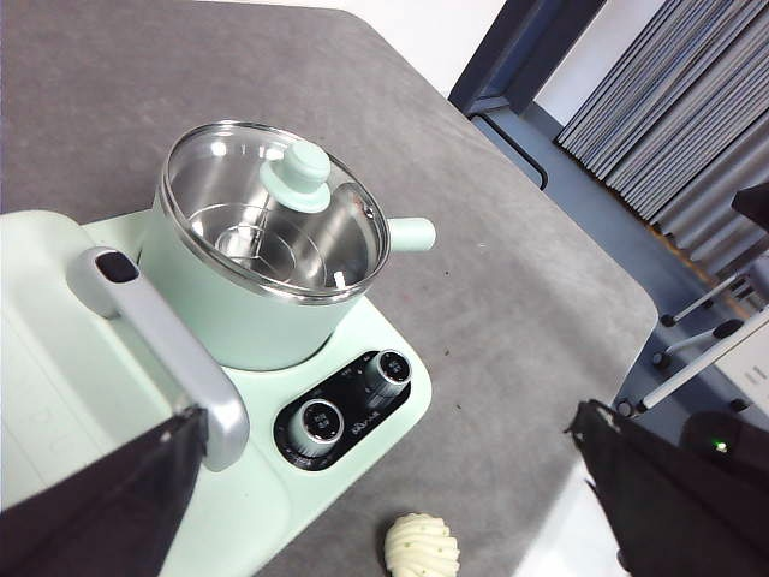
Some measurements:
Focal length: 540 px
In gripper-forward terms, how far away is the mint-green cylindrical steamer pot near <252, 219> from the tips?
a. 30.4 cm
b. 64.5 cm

a.

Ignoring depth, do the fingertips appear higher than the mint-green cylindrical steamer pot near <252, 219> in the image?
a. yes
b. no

b.

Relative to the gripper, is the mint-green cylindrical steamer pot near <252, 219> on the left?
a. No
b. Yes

b.

